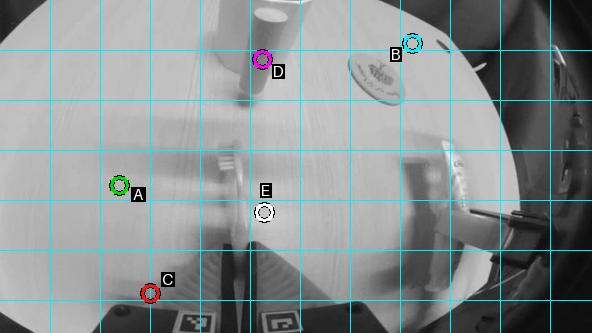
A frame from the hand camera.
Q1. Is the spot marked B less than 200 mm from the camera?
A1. no

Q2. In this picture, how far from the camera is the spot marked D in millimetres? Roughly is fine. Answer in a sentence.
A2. Along the camera's viewing axis, the spot marked D is 144 mm out.

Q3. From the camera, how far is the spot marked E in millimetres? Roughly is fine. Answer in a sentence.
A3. The spot marked E sits 176 mm from the camera.

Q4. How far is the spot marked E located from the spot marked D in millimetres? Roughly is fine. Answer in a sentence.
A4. The spot marked D lies at a distance from the spot marked E of about 127 mm.

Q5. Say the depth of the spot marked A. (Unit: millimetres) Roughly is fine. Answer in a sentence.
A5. The image puts the spot marked A at a depth of 142 mm.

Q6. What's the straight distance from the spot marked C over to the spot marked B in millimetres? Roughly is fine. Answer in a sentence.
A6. The spot marked B lies at a distance from the spot marked C of about 622 mm.

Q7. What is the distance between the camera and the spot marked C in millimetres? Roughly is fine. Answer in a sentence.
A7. From the viewpoint of this photo, the spot marked C is 124 mm away.

